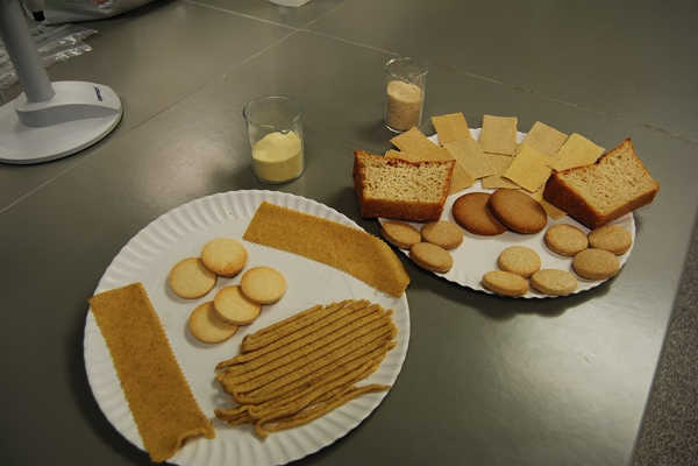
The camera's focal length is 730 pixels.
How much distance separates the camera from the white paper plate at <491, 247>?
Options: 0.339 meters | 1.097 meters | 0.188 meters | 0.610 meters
0.610 meters
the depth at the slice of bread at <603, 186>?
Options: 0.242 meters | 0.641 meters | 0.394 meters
0.641 meters
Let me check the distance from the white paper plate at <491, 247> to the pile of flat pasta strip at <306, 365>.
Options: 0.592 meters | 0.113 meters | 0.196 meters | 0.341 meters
0.196 meters
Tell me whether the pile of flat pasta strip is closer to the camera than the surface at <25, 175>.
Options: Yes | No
Yes
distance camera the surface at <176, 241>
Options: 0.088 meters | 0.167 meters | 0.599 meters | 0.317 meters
0.599 meters
